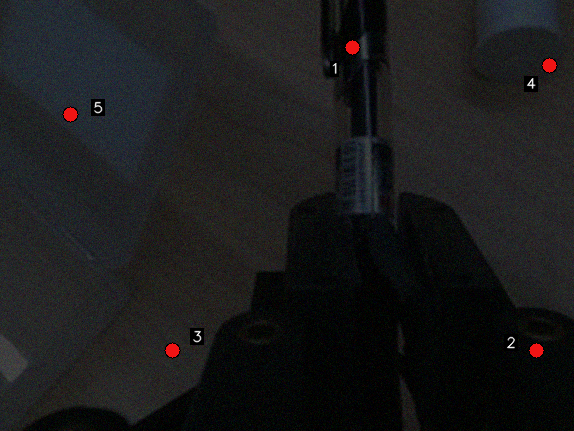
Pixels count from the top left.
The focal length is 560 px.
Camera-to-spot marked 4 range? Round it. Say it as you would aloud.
Seventeen centimetres
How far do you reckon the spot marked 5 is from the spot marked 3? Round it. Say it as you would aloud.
Seven centimetres
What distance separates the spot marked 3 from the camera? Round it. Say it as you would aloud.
Sixteen centimetres
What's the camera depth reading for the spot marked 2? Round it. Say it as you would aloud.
Seven centimetres
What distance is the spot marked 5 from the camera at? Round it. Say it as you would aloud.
Fifteen centimetres
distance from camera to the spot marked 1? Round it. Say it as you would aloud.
Ten centimetres
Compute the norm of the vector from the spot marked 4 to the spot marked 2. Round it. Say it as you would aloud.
Thirteen centimetres
